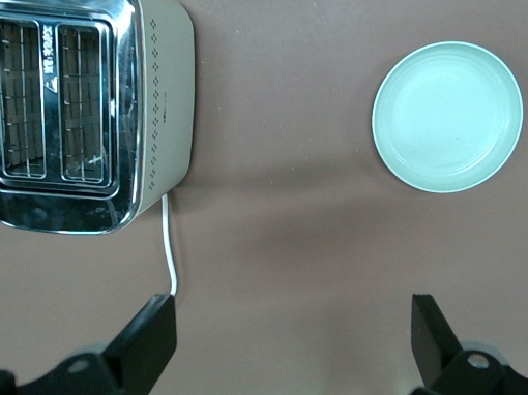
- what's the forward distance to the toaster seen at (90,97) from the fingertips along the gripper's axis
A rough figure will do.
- About 21 centimeters, forward only.
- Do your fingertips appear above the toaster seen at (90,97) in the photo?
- No.
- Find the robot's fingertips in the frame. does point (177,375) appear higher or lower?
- Point (177,375) is lower in the frame.
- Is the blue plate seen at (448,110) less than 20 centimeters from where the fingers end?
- no
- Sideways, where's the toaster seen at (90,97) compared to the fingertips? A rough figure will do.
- I'd say 20 centimeters to the left.
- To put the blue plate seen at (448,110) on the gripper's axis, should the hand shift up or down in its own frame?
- You'd move up.
